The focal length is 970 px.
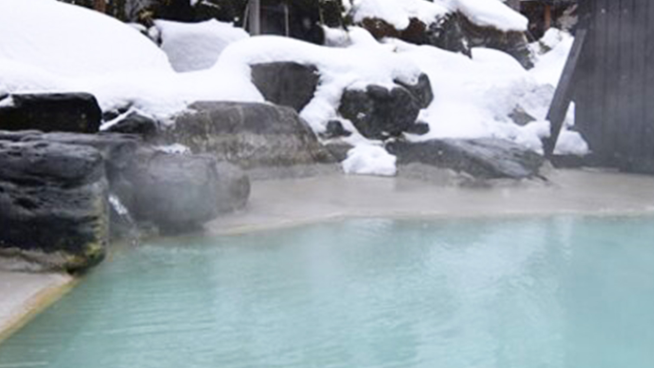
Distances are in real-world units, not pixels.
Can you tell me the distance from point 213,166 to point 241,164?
7.07 ft

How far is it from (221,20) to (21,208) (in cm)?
914

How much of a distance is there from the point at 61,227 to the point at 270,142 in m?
4.02

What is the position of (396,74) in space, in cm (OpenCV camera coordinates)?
(78, -123, 1085)

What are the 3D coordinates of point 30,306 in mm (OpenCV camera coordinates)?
(-1292, 534, 4189)

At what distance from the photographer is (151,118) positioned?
7924 millimetres

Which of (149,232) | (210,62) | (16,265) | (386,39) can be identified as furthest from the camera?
(386,39)

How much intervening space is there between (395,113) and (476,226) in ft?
12.8

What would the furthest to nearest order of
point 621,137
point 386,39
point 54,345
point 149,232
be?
point 386,39 → point 621,137 → point 149,232 → point 54,345

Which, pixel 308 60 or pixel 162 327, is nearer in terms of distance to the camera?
pixel 162 327

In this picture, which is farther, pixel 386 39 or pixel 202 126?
pixel 386 39

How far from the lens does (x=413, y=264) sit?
5.39 meters

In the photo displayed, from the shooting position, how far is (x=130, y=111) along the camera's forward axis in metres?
7.87

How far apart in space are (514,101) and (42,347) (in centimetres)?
881

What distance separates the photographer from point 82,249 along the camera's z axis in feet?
16.2

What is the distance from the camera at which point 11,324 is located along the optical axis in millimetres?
3902

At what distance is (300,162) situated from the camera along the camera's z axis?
8.99 meters

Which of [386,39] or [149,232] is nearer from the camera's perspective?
[149,232]

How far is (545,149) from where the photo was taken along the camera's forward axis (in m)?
10.1

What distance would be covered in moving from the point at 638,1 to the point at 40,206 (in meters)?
6.94

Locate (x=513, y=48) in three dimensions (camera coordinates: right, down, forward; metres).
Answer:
(3.68, -2.68, 19.14)

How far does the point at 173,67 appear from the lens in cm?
1216

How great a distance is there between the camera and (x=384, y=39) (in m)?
15.4
